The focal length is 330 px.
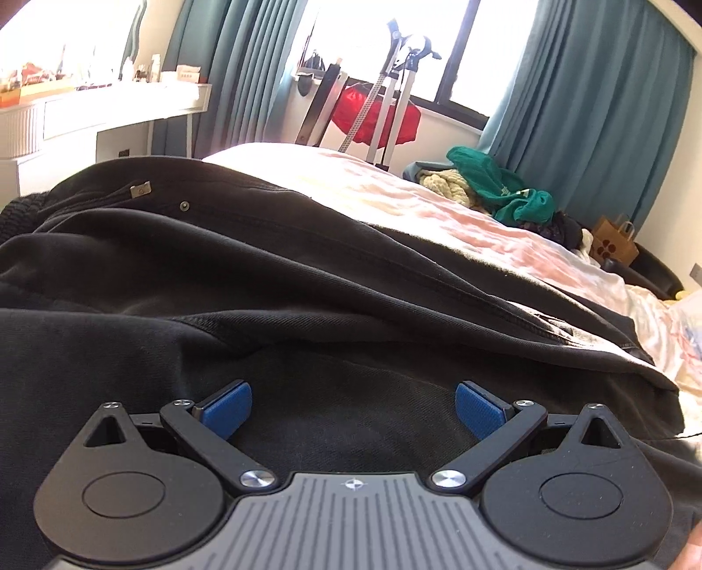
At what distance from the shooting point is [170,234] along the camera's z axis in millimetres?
197

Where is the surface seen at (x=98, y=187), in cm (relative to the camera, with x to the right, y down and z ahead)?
(-25.7, -11.9, 23.7)

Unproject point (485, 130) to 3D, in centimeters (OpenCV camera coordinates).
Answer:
(68.1, -92.0, 144.1)

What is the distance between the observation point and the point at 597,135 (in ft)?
4.213

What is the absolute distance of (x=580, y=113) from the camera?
1257 mm

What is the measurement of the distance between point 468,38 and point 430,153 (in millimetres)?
780

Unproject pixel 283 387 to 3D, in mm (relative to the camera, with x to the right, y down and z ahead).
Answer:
(-37, 42, 166)

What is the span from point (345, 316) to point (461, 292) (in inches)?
4.52

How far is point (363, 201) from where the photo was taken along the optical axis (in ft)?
1.627

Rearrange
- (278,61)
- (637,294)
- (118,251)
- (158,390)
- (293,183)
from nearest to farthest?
1. (158,390)
2. (118,251)
3. (293,183)
4. (637,294)
5. (278,61)

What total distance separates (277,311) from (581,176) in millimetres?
1967

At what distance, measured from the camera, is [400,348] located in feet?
0.709

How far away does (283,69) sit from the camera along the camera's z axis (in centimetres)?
131.3

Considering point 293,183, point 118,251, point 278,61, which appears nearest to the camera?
point 118,251

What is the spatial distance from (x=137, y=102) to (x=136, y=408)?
1.348 meters

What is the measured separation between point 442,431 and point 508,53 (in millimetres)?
2049

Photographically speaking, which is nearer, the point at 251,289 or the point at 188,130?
the point at 251,289

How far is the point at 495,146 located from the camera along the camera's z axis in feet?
4.682

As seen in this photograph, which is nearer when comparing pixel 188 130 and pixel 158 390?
pixel 158 390

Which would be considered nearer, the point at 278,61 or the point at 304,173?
the point at 304,173

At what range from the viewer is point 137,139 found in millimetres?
1379

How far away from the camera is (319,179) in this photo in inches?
19.87

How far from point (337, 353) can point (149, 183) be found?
240mm
